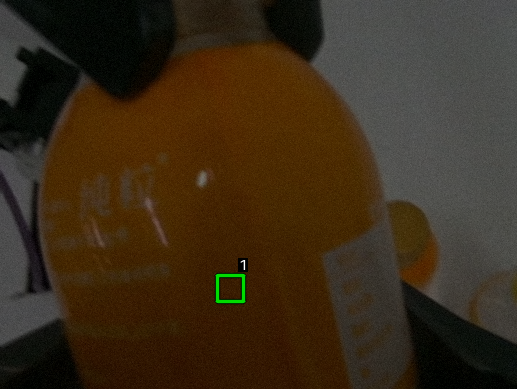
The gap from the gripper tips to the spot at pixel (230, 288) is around 8.1 cm.
